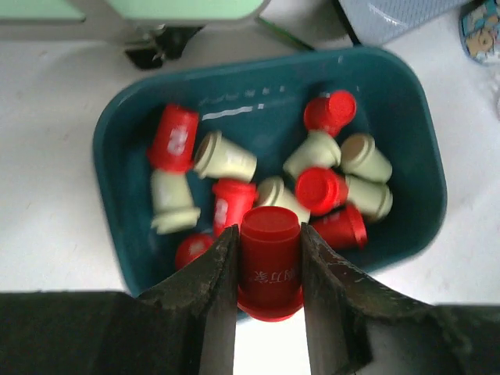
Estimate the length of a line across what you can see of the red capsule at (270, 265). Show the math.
Real span ≈ 5.0 cm
Opposite edges: (270, 206), (270, 321)
Span in the image = 321 - 206 = 115 px
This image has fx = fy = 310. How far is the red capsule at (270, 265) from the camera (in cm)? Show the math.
Depth = focal length × real span / span in the image = 310 × 5.0 / 115 = 13.5 cm
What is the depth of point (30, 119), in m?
0.23
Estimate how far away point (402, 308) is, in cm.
6.7
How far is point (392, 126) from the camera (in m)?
0.27
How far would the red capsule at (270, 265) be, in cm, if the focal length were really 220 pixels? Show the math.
Depth = focal length × real span / span in the image = 220 × 5.0 / 115 = 9.6 cm
